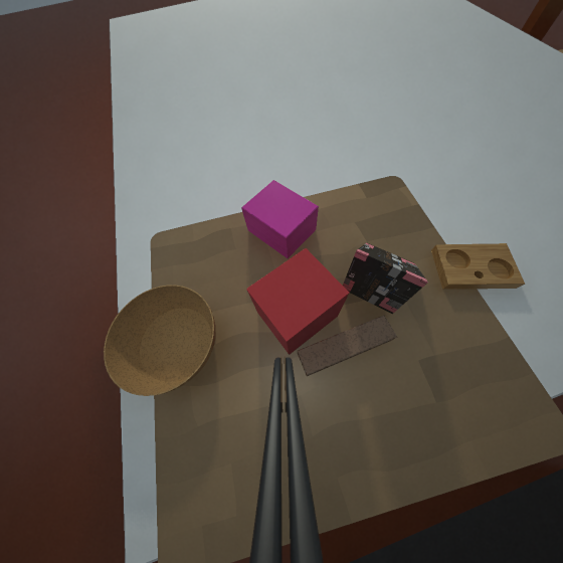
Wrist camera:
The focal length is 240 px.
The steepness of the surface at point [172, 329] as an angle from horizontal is 0 degrees.
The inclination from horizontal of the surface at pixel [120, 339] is 72 degrees.
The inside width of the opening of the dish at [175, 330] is 4.1 inches.
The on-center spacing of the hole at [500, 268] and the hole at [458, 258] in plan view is 1.7 inches.
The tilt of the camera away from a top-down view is 26 degrees.
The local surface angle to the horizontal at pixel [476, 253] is 0 degrees.
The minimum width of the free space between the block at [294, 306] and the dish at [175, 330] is 1.6 inches.
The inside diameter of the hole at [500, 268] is 1.0 inches.
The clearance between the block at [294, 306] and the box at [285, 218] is 1.4 inches.
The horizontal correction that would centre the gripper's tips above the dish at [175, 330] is 5.1 inches.
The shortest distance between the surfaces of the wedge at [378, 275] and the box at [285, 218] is 2.6 inches.
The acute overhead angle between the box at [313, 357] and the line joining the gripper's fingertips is 20 degrees.
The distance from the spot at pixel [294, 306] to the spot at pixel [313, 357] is 2.5 inches.
